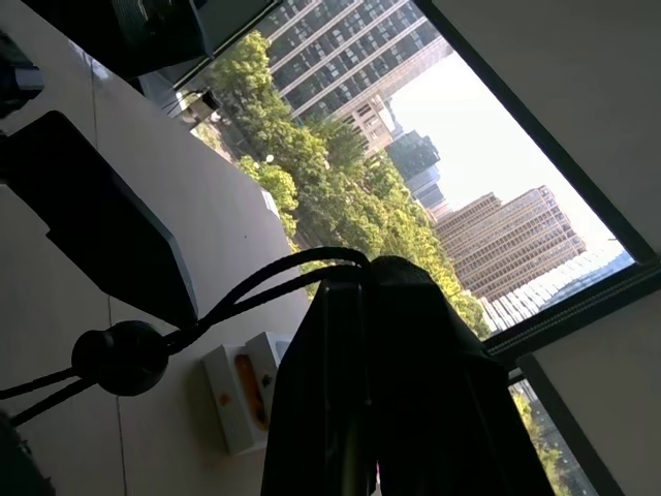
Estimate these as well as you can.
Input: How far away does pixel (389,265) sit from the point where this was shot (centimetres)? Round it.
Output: Approximately 9 centimetres.
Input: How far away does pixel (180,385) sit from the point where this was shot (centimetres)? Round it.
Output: Approximately 33 centimetres.
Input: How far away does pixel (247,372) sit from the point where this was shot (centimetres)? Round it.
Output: Approximately 36 centimetres.
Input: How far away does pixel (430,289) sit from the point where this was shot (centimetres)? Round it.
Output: Approximately 7 centimetres.
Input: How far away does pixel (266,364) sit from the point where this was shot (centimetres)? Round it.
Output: Approximately 35 centimetres.
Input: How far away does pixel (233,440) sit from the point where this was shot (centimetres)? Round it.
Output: Approximately 33 centimetres.
